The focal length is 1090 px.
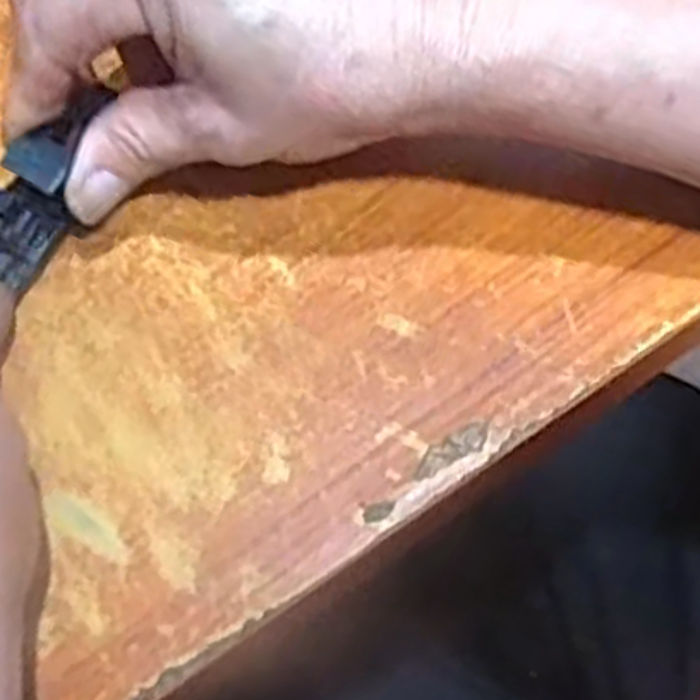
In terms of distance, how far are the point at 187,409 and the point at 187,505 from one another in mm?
29

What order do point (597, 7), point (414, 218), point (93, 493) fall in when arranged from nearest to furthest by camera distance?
point (597, 7), point (93, 493), point (414, 218)

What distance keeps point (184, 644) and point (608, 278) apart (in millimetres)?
161

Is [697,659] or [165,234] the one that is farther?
[697,659]

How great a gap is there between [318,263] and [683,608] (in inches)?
9.39

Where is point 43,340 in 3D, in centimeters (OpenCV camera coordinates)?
(-9.1, -0.2, 32.9)

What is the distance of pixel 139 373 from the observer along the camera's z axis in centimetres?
32.1

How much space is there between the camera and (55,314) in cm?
33.3

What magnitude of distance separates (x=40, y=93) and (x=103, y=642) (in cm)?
15.0

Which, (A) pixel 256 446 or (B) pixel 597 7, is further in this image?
(A) pixel 256 446

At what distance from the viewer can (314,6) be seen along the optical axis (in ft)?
0.905

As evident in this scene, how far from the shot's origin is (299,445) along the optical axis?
1.007 feet

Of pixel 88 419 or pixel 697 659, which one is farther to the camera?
pixel 697 659

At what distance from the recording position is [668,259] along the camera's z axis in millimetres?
325

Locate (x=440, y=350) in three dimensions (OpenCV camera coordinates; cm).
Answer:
(2.6, 0.1, 31.7)

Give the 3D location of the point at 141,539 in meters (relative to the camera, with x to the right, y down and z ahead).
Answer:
(-0.058, 0.053, 0.298)

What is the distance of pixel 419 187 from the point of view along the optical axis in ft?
1.118

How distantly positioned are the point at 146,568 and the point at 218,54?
134 millimetres

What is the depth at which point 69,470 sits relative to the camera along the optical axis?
0.308 metres

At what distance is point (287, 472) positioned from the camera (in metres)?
0.303

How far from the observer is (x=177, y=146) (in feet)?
1.014

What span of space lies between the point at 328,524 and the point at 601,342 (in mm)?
95

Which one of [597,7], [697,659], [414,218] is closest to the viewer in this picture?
[597,7]
